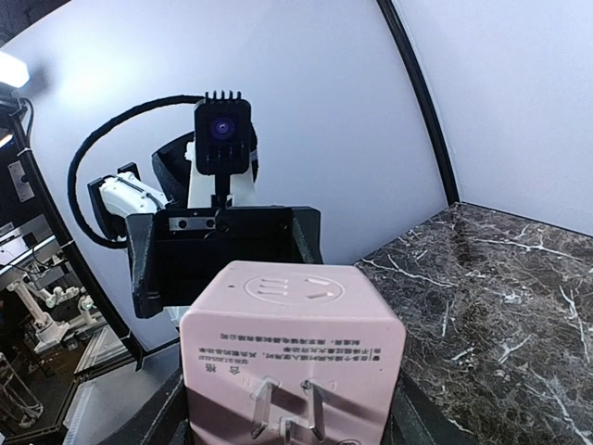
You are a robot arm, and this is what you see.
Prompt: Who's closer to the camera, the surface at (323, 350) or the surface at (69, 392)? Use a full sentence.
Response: For the surface at (323, 350) versus the surface at (69, 392), closer to the camera is the surface at (323, 350).

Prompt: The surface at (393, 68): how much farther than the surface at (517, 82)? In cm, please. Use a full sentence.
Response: The surface at (393, 68) sits deeper in the scene than the surface at (517, 82), by 28.0 cm.

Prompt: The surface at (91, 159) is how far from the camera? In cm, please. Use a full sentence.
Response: The surface at (91, 159) lies at roughly 62.8 cm from the camera.

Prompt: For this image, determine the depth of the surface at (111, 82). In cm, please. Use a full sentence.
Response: From the viewpoint of this photo, the surface at (111, 82) is 60.8 cm away.

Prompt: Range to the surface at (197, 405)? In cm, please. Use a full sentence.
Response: Looking through the camera, the surface at (197, 405) is about 7.6 cm away.

